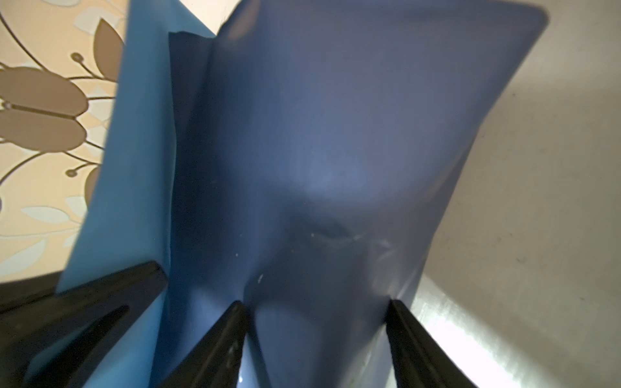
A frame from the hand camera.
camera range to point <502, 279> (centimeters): 9.3
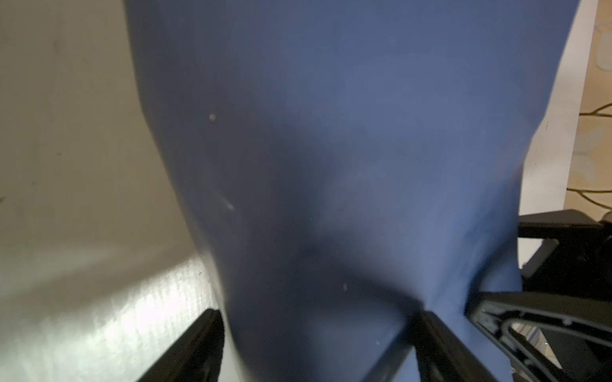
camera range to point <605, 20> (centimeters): 42.8
